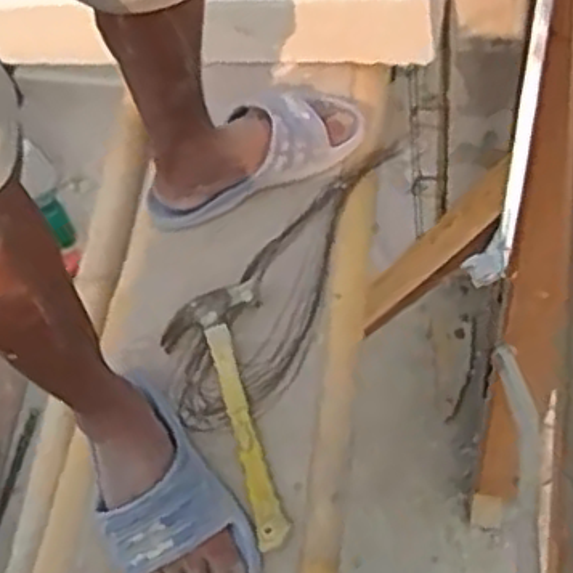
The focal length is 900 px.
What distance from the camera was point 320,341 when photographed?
925mm

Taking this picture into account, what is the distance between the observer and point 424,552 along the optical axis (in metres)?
2.476

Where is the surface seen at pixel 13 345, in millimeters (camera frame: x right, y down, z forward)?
(-200, 44, 675)

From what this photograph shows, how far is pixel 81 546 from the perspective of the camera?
2.941ft

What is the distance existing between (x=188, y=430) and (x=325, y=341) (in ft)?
0.541

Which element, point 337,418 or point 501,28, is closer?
point 337,418

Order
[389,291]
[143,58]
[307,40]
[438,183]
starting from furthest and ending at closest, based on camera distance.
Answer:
[438,183]
[389,291]
[307,40]
[143,58]

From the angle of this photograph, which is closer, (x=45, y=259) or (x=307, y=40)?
(x=45, y=259)

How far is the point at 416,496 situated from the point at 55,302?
2077 mm

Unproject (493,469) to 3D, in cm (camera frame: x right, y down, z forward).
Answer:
(54.9, 48.5, 233.8)

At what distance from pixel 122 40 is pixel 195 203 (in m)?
0.288

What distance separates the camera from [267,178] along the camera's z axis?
102.5 centimetres

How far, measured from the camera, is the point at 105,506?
843mm

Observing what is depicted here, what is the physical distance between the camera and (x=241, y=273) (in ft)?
3.312

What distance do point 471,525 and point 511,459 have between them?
0.272m

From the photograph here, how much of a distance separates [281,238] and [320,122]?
14.6 cm

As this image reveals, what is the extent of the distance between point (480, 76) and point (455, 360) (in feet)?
2.927

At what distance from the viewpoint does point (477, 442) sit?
8.230ft

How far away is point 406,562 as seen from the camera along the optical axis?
2.491m

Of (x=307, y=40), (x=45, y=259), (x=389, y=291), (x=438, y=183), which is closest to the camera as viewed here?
(x=45, y=259)

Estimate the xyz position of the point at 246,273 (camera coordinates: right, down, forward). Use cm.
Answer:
(-4.4, -1.4, 99.5)

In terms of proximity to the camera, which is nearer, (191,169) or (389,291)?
(191,169)

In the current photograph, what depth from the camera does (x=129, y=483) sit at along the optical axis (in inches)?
32.12
